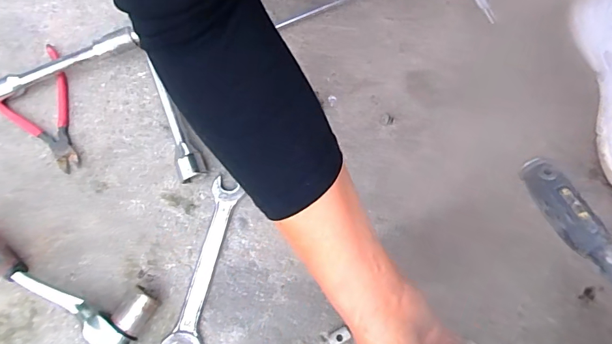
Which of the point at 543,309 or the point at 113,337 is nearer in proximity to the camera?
the point at 113,337

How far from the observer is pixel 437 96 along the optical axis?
1.560 ft

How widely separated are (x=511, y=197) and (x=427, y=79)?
15.1 cm

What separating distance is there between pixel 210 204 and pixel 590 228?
12.63 inches

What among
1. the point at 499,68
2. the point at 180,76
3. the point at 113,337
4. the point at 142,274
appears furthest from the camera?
the point at 499,68

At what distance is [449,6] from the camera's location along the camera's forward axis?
0.491 m

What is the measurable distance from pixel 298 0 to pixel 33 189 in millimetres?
359

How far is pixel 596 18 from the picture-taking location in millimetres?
459

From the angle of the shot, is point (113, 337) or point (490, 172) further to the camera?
point (490, 172)

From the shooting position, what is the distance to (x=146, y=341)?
40.7cm

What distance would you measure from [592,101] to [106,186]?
20.87 inches

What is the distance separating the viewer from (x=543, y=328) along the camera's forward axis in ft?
1.452

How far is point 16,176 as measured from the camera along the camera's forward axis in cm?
43.2

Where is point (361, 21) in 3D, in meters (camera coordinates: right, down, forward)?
(0.062, -0.173, 0.490)

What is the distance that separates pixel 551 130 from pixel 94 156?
492 mm

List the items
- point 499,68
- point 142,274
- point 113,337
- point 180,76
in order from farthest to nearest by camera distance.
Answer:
1. point 499,68
2. point 142,274
3. point 113,337
4. point 180,76

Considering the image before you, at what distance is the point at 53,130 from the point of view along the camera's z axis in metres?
0.439

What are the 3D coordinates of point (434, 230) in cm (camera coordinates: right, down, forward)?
(12.9, 6.0, 44.7)

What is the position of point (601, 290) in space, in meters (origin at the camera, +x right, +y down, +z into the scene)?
(0.290, 0.117, 0.449)

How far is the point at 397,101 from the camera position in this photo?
0.476 m

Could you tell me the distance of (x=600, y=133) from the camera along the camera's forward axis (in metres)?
0.471

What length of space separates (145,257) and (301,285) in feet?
0.533

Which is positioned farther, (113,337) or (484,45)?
(484,45)
